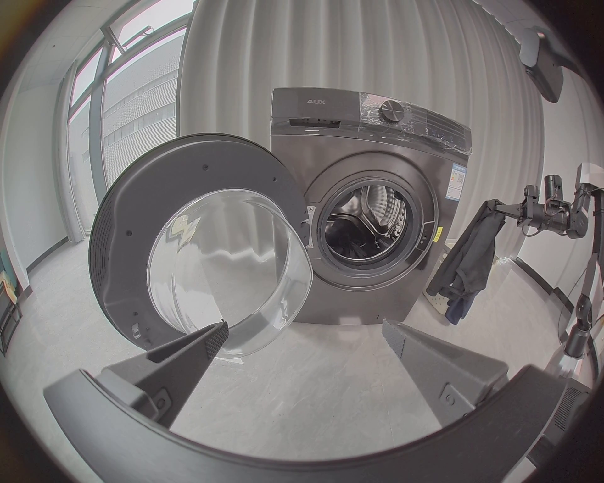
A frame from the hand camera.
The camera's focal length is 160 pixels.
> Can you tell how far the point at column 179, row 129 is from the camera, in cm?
Its depth is about 79.8 centimeters.
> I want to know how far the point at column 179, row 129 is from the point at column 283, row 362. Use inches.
Around 57.0 inches.
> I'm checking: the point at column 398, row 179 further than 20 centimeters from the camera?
Yep.
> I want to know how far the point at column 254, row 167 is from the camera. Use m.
Somewhere near 0.251 meters.
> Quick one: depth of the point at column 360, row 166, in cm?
That's 38.8 centimeters.
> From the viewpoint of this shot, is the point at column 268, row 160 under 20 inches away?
Yep.
